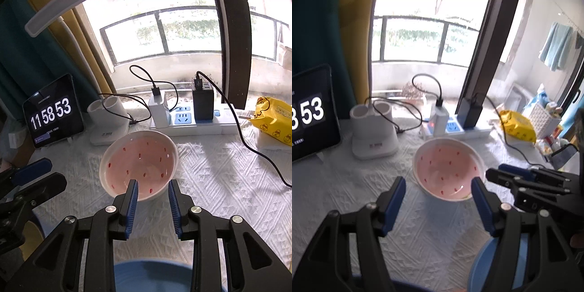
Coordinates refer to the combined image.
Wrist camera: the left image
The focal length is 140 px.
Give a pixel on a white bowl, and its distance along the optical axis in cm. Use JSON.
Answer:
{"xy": [139, 162], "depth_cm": 25.2}

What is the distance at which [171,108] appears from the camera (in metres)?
0.294

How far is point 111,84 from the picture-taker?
0.362 m

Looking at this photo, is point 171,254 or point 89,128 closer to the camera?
point 171,254

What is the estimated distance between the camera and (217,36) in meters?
1.083

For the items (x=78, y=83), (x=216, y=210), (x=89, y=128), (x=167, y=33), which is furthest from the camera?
(x=167, y=33)

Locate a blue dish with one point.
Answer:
[150,276]

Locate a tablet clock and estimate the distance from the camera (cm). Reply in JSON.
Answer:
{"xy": [52, 112], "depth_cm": 33.9}

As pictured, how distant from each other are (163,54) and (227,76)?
5.024ft

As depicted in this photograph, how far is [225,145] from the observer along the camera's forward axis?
0.228 m

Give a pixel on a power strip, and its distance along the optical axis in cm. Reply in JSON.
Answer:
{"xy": [199, 121], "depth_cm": 24.9}

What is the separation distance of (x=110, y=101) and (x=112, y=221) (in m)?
0.289

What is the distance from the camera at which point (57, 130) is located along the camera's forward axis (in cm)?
35.9

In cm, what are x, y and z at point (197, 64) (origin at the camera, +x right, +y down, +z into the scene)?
(60.3, -99.1, 138.3)

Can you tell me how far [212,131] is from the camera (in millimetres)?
246

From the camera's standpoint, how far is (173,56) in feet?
4.698

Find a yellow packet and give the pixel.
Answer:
(280, 121)

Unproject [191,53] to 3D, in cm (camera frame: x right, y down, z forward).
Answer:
(53.7, -113.4, 134.8)

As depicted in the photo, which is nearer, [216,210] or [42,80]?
[216,210]

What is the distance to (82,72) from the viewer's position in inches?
11.48

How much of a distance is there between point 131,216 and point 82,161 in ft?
0.878

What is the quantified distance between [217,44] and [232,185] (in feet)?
5.844
